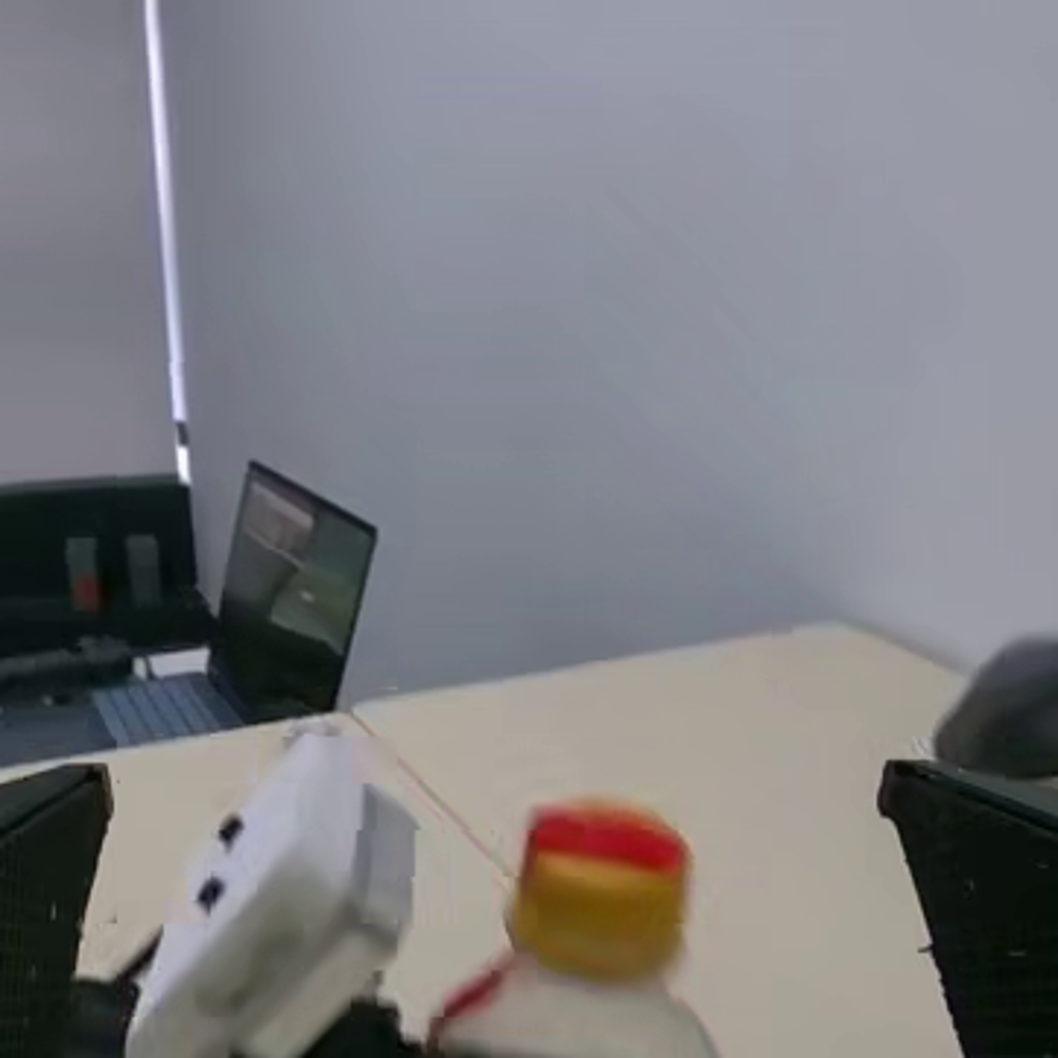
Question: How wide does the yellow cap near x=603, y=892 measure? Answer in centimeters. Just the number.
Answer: 2.9

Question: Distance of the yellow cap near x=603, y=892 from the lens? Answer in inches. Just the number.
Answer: 7.8

